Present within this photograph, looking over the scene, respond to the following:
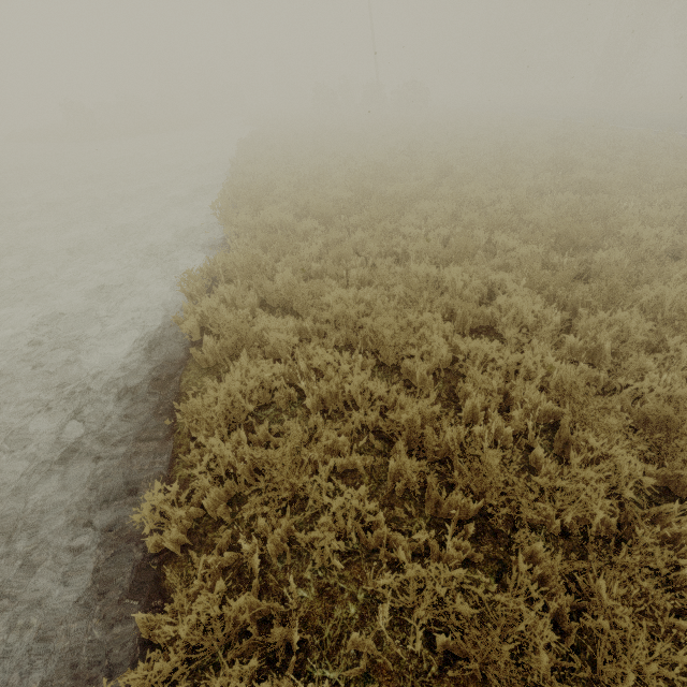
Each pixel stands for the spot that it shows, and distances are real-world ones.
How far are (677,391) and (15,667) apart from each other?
229 inches

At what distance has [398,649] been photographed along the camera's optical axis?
6.79 feet

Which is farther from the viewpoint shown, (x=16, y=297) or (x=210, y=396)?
(x=16, y=297)

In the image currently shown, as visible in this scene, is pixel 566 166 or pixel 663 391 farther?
pixel 566 166

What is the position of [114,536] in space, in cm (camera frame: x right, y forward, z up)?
(-197, 296, -166)

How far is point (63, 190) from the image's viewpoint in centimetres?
1426

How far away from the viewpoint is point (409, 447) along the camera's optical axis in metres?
3.43

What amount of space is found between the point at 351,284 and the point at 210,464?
3610 millimetres

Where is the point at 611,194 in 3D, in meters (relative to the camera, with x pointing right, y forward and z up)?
(6.63, 8.51, 3.68)

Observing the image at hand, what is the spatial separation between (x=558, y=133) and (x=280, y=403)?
20378 mm

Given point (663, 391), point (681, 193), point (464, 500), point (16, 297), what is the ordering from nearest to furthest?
point (464, 500)
point (663, 391)
point (16, 297)
point (681, 193)

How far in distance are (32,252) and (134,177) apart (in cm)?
899

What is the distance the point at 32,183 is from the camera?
15.7 meters

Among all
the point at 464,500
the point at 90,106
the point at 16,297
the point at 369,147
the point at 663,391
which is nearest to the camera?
the point at 464,500

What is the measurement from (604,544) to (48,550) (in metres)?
4.58

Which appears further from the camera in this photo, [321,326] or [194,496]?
[321,326]

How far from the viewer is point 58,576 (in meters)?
2.77

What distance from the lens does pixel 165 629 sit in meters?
2.01

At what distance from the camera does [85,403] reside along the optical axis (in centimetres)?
434

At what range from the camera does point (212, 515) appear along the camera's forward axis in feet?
9.61

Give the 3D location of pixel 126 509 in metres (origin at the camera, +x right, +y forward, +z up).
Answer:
(-1.99, 3.15, -1.52)
